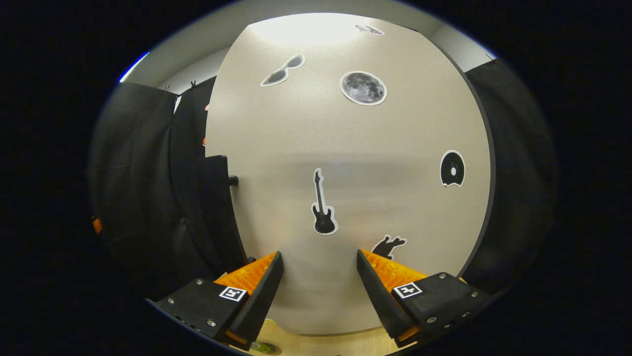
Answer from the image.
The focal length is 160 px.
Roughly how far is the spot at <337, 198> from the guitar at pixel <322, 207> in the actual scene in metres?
approx. 0.018 m
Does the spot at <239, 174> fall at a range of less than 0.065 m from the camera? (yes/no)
no
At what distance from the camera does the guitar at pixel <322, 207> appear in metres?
approx. 0.149 m
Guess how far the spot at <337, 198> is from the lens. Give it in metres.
approx. 0.148 m
